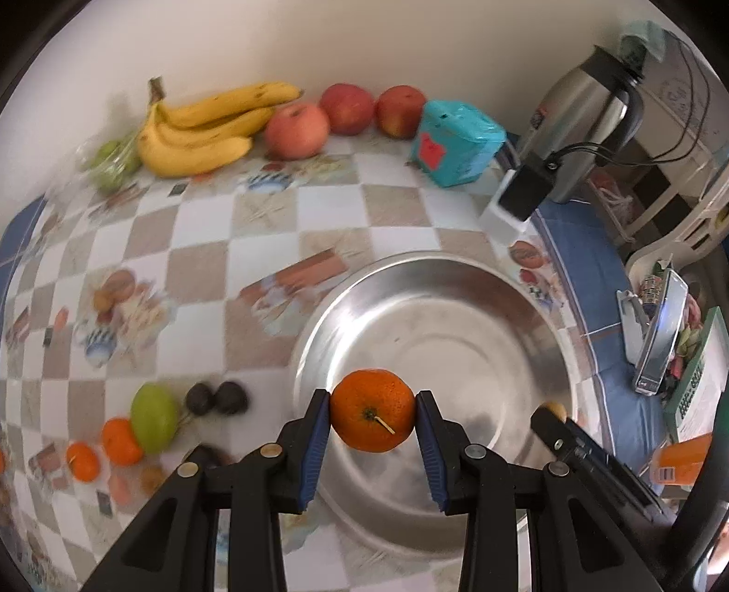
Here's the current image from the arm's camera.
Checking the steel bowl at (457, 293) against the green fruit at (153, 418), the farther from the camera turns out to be the steel bowl.
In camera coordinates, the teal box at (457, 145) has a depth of 10 inches.
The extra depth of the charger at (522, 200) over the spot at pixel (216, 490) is 7 inches.
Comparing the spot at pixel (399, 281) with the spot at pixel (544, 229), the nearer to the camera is the spot at pixel (399, 281).
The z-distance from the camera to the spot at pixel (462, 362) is 9 inches.
